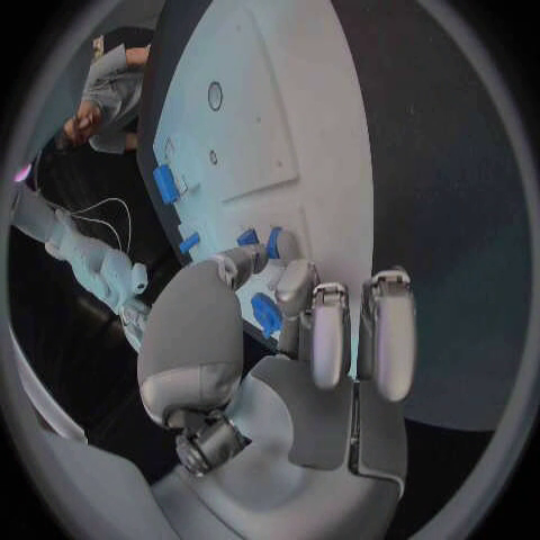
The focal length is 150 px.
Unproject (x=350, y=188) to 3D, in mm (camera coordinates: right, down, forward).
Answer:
(52, -44, 88)

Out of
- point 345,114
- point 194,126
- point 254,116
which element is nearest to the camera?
point 345,114

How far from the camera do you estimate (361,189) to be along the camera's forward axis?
0.084 m

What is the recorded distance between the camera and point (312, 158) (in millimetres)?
93

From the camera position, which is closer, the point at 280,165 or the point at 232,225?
the point at 280,165

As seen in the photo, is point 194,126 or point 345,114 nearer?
point 345,114

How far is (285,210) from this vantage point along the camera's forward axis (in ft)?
0.400

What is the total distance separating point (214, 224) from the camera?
22.0cm

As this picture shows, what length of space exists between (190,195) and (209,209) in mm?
60

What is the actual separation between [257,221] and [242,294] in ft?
0.564

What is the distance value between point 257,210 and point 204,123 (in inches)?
3.89

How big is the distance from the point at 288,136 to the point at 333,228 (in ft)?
0.209

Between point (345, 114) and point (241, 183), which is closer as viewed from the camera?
point (345, 114)

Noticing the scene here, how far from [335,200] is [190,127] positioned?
0.179 m

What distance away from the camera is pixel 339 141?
77 millimetres

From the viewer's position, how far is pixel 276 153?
10.0 centimetres

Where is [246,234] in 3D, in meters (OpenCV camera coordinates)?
(-0.026, -0.030, 0.152)

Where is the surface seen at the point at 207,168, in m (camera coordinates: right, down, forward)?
(-0.076, -0.097, 0.156)

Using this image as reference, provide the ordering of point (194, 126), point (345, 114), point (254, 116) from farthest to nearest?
1. point (194, 126)
2. point (254, 116)
3. point (345, 114)

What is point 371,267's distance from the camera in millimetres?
106

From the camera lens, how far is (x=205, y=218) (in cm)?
23.3

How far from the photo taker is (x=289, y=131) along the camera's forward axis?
9.0 centimetres
